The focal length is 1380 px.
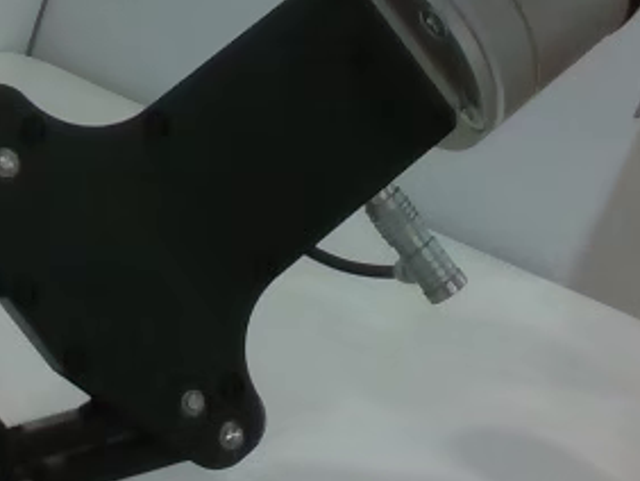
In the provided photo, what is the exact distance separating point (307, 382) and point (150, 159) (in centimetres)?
30.4

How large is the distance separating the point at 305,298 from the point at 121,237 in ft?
1.317

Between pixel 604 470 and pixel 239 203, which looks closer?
pixel 239 203

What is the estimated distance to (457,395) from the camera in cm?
61.8

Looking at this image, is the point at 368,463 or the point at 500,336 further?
the point at 500,336

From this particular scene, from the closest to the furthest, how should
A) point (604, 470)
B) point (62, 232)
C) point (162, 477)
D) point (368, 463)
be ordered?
point (62, 232)
point (162, 477)
point (368, 463)
point (604, 470)

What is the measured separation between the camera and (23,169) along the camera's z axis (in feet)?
0.854

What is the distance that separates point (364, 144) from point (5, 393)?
0.678 ft

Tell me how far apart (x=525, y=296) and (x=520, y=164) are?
98 millimetres

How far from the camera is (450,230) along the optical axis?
0.902 metres

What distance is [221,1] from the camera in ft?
2.983

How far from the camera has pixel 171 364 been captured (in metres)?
0.270

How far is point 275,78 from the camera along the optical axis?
0.277 meters

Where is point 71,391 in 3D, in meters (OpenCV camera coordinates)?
(-0.084, 0.052, 0.466)

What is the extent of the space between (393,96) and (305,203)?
0.095 ft

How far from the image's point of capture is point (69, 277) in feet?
0.864

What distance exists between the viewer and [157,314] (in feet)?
0.882

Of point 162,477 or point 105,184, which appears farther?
point 162,477

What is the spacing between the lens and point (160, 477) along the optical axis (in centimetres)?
43.3

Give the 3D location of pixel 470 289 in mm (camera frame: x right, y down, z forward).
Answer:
(84, 27, 795)

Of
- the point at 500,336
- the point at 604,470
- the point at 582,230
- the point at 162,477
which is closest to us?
the point at 162,477

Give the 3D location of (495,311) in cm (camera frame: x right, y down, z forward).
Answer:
(9.5, 3.9, 77.3)

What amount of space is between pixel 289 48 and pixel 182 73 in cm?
65.4
